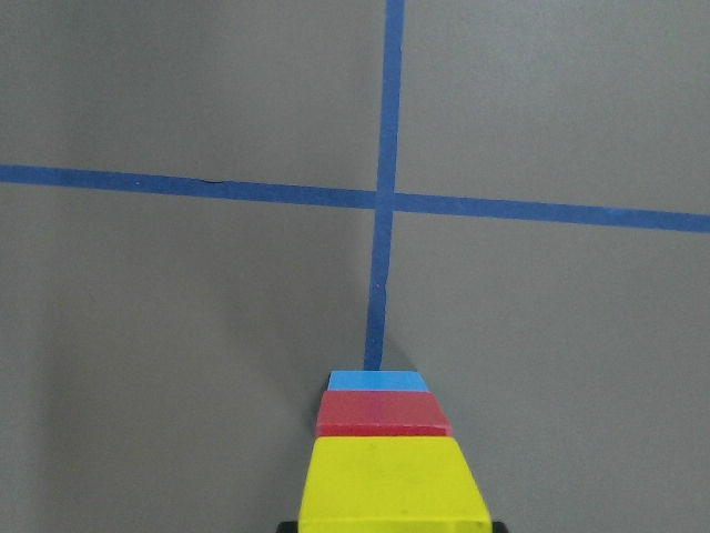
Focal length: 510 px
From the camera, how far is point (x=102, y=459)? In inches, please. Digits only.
11.4
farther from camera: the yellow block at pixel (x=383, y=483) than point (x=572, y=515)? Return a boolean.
false
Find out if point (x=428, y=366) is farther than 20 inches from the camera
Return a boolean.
false
